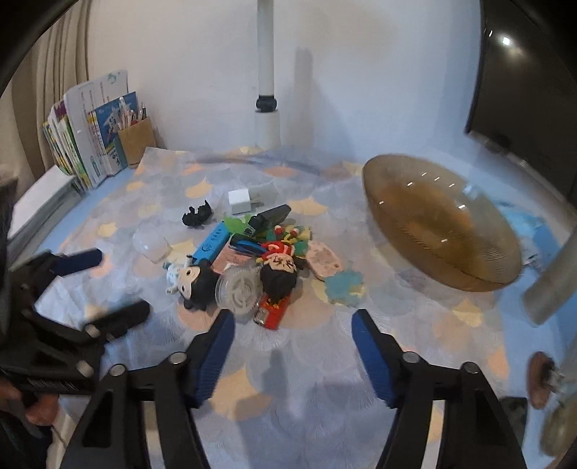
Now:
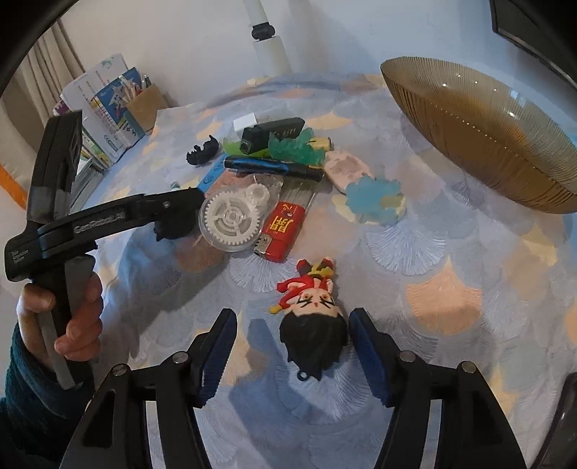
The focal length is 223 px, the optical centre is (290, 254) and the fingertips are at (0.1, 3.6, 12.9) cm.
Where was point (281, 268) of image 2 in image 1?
[275, 335]
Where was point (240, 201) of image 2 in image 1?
[249, 281]
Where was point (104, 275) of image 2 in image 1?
[93, 313]
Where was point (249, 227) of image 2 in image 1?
[252, 301]
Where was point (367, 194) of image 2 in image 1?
[339, 284]
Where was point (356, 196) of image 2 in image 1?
[331, 286]
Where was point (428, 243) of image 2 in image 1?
[378, 319]
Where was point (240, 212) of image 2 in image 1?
[248, 289]
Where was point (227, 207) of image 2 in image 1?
[240, 284]
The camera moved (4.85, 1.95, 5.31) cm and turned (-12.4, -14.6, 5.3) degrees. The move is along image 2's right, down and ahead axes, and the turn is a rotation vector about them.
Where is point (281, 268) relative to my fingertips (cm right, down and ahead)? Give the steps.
Match in image 1: (275, 335)
Lens distortion: small
Without the rotation = (275, 335) rotated by (12.4, 14.6, -5.3) degrees = (337, 283)
Parallax in x = 337 − 281 = 56 px
Pixels from centre = 337 − 290 = 47 px
Depth = (focal length × move right − pixels from centre × move ahead) / parallax = (223 × 4.85 − 47 × 5.31) / 56 = (1081.55 − 249.57) / 56 = 831.98 / 56 = 14.9 cm
Right of the camera = (x − centre x) × depth / focal length = (281 − 290) × 14.9 / 223 = -0.6 cm
Down from the camera = (y − centre y) × depth / focal length = (268 − 254) × 14.9 / 223 = 0.9 cm
From the fingertips = (right, down, depth) − fingertips = (-0.6, 0.9, 14.9) − (0.1, 3.6, 12.9) = (-0.7, -2.7, 2.0) cm
Between the fingers? no
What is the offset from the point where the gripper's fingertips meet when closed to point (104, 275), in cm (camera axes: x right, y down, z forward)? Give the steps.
Match in image 1: (93, 313)
Lens distortion: significant, but it mostly cancels in the depth
Without the rotation = (93, 313) rotated by (12.4, 14.6, -5.3) degrees = (185, 270)
Parallax in x = 185 − 104 = 81 px
Pixels from centre = 185 − 290 = -105 px
Depth = (focal length × move right − pixels from centre × move ahead) / parallax = (223 × 4.85 − (-105) × 5.31) / 81 = (1081.55 − (-557.55)) / 81 = 1639.1 / 81 = 20.2 cm
Right of the camera ≈ -23.0 cm
Down from the camera ≈ 2.5 cm
From the fingertips = (right, down, depth) − fingertips = (-23.0, 2.5, 20.2) − (0.1, 3.6, 12.9) = (-23.1, -1.1, 7.3) cm
Between the fingers? no
